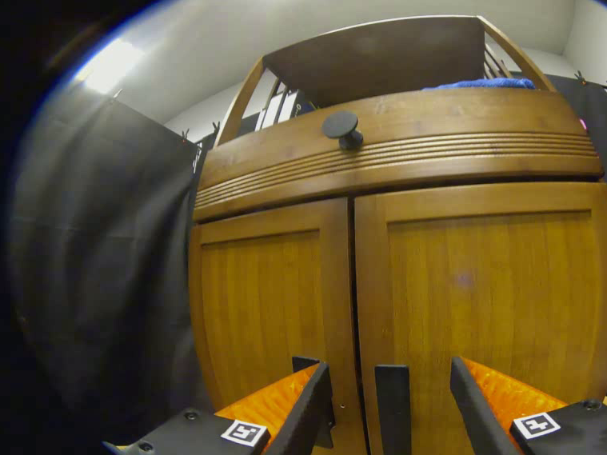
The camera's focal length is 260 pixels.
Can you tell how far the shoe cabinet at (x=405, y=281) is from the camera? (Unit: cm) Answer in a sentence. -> I'd say 22.2 cm.
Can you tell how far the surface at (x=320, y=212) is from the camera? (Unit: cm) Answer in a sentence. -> I'd say 29.0 cm.
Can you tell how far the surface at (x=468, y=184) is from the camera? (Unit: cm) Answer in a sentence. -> I'd say 21.5 cm.
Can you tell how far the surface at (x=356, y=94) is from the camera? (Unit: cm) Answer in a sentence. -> I'd say 77.7 cm.
